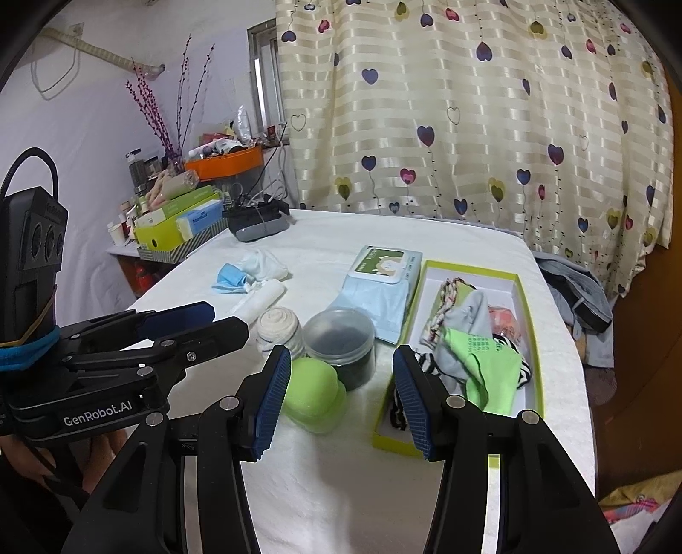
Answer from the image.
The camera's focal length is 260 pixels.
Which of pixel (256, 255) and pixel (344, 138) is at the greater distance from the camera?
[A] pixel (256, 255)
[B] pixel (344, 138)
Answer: B
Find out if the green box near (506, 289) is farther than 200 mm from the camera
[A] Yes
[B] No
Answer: A
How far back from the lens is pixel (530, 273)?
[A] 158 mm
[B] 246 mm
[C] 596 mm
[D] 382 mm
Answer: D
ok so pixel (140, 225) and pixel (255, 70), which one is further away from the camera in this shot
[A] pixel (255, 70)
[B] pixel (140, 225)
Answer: A
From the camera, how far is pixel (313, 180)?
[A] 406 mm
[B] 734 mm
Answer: B
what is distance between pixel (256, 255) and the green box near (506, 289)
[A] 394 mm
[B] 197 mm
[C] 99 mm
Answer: A
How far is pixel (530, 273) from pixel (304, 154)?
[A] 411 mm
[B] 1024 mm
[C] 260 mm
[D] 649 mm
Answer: D
